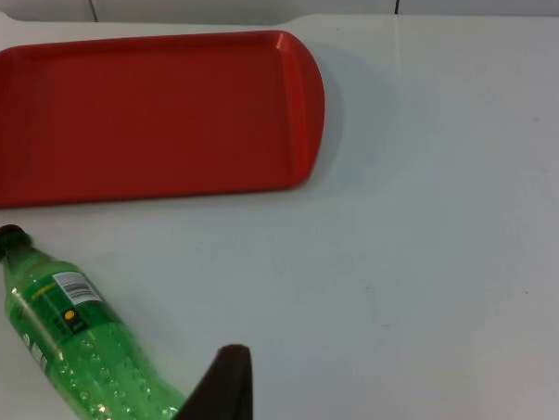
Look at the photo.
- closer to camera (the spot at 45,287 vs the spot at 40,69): The spot at 45,287
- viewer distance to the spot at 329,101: 612 millimeters
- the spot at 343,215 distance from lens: 504 millimeters
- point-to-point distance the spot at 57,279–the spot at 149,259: 92 millimeters
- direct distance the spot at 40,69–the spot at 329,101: 337 millimeters
